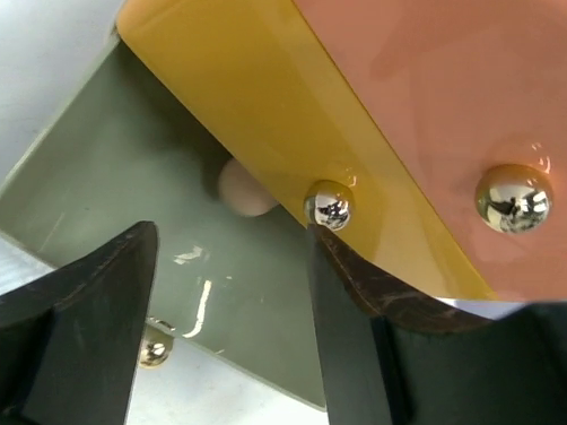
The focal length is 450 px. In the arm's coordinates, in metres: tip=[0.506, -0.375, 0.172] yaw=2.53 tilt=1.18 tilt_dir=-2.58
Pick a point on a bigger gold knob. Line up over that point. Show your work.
Bigger gold knob: pixel (514, 196)
Spot straight below the gripper: (66, 236)
Error right in the picture ≈ 0.059 m
Error up in the picture ≈ 0.011 m
Picture right, in the arm's axes = (cos(yaw), sin(yaw)) = (cos(2.53), sin(2.53)) = (-0.819, 0.574)
Picture up, in the arm's axes = (-sin(yaw), cos(yaw)) = (-0.574, -0.819)
Move = error right × picture right + error up × picture up = 0.059 × (-0.819, 0.574) + 0.011 × (-0.574, -0.819) = (-0.055, 0.025) m
New position = tip + move = (0.506, -0.375) + (-0.055, 0.025) = (0.451, -0.350) m
Length of the move = √((-0.055)² + 0.025²) = 0.060 m
Lined up to begin with (within 0.02 m)? 0.060 ≥ 0.02, so no
